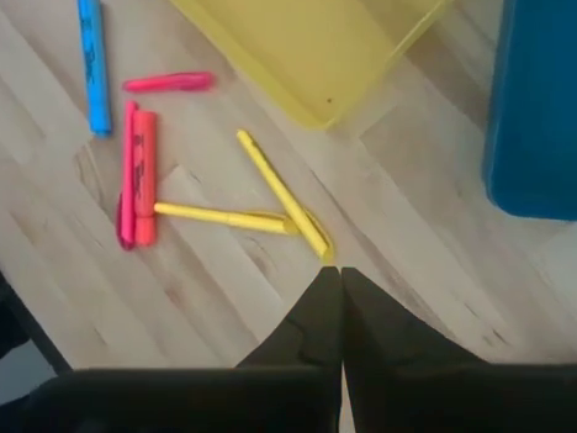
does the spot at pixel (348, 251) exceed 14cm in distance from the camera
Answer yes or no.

yes

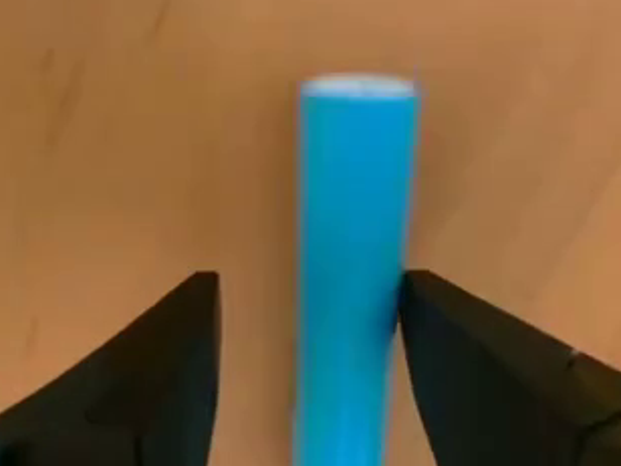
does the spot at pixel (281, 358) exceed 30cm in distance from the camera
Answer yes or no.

no

